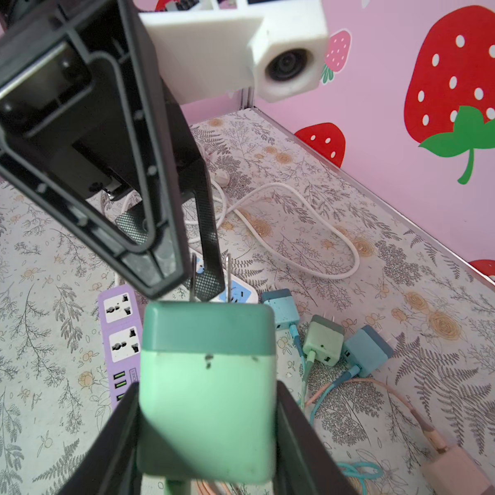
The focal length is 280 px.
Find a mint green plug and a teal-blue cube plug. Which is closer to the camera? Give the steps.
Mint green plug: pixel (208, 353), depth: about 7.8 cm
Teal-blue cube plug: pixel (367, 351), depth: about 33.7 cm
Comparison: 7.8 < 33.7
Answer: mint green plug
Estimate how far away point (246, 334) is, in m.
0.078
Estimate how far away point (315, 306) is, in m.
0.404
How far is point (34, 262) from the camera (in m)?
0.456
